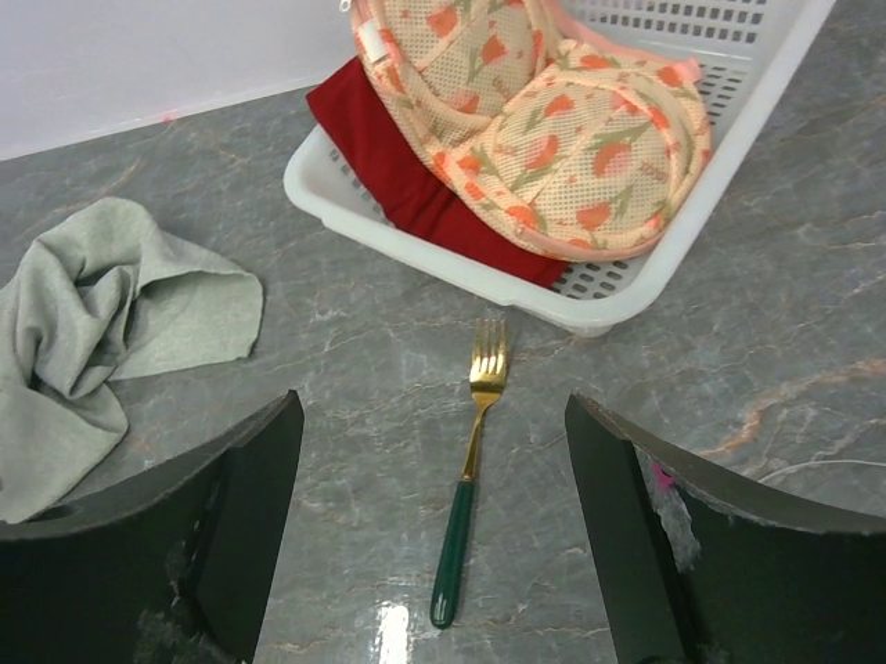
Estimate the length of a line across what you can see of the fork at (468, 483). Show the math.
Real span ≈ 19.7 cm
Edges: (445, 626), (496, 322)
Span in the image = sqrt((496 - 445)^2 + (626 - 322)^2) = 308 px
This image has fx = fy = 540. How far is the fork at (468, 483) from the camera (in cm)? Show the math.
Distance from the camera = focal length * real span / span in the image = 540 * 19.7 / 308 = 34.5 cm
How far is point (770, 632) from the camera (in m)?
0.062
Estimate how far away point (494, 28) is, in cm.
38.4
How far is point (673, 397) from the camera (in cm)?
33.1
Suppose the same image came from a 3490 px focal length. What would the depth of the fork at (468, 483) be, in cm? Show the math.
Distance from the camera = focal length * real span / span in the image = 3490 * 19.7 / 308 = 223.2 cm
